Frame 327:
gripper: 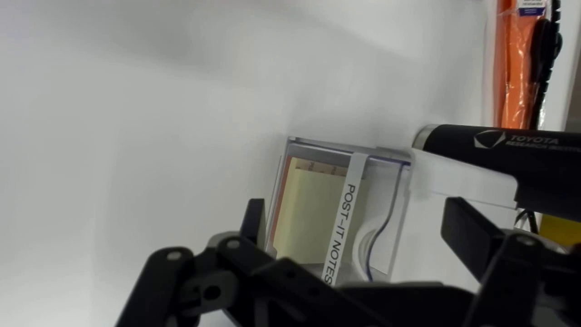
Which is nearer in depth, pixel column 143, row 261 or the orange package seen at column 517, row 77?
Pixel column 143, row 261
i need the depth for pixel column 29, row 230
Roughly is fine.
8 inches
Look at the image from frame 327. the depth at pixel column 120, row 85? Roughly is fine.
9 inches
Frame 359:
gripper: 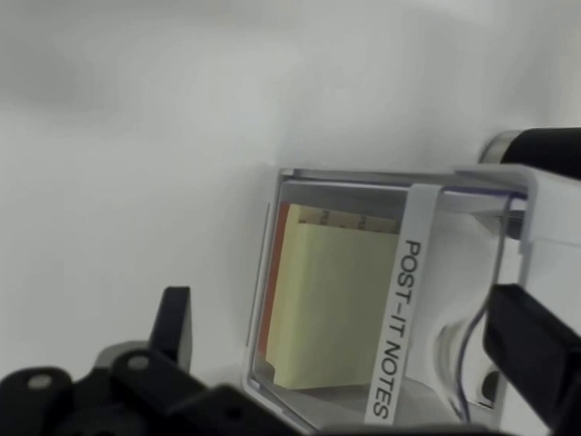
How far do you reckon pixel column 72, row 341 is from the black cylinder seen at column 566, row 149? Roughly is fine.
11 inches
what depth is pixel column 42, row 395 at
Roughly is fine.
4 inches
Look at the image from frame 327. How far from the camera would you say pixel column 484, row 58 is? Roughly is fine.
17 inches
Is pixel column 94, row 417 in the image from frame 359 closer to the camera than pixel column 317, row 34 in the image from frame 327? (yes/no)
Yes
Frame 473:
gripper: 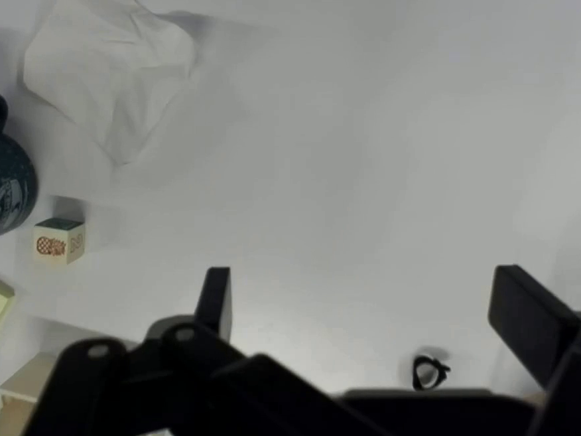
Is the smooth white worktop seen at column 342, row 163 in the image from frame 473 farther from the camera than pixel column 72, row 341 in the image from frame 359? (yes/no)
Yes
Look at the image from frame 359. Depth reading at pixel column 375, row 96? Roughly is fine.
12 inches
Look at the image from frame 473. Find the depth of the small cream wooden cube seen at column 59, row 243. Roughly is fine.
16 inches
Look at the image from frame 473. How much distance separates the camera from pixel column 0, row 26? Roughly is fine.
15 inches
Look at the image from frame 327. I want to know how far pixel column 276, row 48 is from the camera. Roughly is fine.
11 inches
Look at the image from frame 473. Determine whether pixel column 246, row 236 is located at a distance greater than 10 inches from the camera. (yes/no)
Yes
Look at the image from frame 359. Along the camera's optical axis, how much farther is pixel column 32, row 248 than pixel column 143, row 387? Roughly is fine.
4 inches
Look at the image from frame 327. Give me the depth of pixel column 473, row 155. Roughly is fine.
12 inches
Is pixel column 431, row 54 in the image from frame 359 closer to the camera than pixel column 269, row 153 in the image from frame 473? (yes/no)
Yes
